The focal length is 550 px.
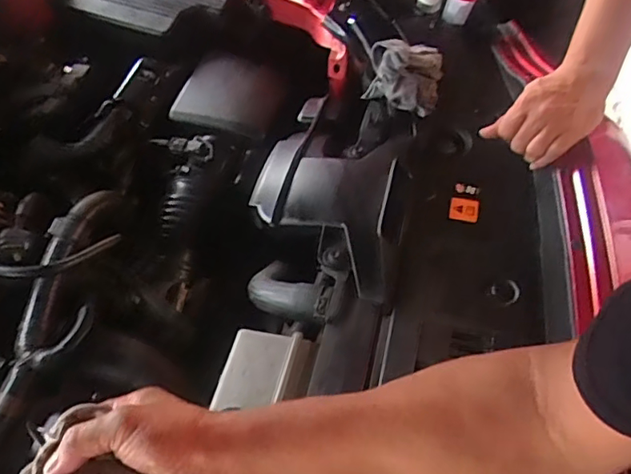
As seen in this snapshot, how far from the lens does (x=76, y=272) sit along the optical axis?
62.0cm

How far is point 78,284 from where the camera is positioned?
61.9cm

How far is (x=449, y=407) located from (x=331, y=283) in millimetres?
270

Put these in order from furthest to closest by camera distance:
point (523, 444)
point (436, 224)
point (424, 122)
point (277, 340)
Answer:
point (424, 122) > point (436, 224) > point (277, 340) > point (523, 444)

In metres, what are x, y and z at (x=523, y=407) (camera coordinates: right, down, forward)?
(0.134, 0.109, 0.356)

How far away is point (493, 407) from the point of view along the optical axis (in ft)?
1.172

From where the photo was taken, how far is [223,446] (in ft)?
1.185

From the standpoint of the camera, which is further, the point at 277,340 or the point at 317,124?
the point at 317,124

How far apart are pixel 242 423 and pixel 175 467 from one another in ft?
0.162

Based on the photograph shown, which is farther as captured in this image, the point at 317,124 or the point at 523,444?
the point at 317,124

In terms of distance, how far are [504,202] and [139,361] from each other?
0.461m

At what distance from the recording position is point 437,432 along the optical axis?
36.0 centimetres

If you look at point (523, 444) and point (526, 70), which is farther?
point (526, 70)

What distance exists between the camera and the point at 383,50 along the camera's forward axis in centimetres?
74.0

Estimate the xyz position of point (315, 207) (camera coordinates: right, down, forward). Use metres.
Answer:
(0.000, -0.034, 0.639)

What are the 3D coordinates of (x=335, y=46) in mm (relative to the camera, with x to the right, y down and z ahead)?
(31, -292, 846)

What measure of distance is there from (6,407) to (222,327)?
248mm

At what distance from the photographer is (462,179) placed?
0.682 meters

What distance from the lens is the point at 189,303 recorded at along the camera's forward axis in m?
0.699

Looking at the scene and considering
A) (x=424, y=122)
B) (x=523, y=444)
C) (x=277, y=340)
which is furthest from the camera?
(x=424, y=122)

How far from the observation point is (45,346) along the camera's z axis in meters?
0.581

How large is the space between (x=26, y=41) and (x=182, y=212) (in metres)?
0.401

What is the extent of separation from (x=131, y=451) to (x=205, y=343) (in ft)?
1.074
